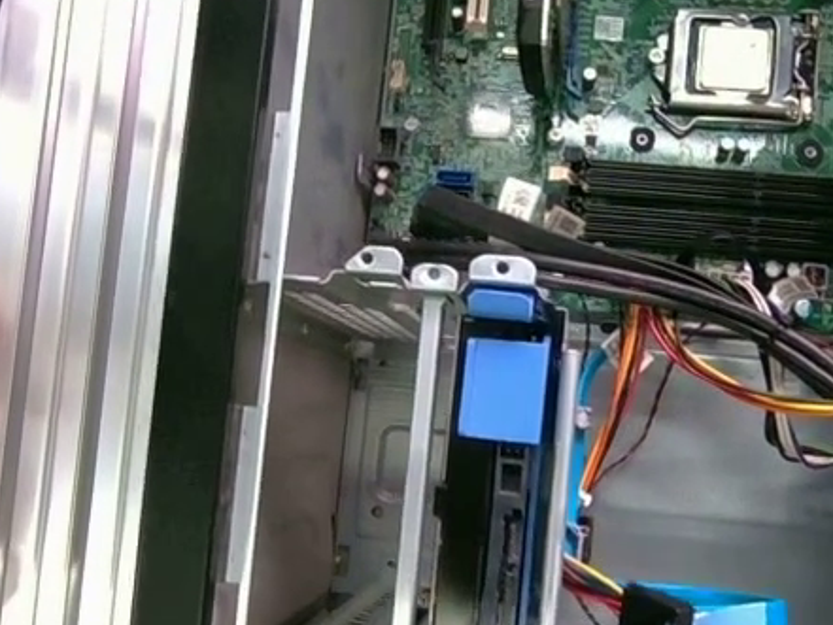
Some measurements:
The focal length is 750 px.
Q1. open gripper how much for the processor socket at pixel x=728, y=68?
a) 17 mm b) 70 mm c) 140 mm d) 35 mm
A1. b

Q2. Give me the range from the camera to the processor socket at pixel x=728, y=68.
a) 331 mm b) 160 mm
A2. a

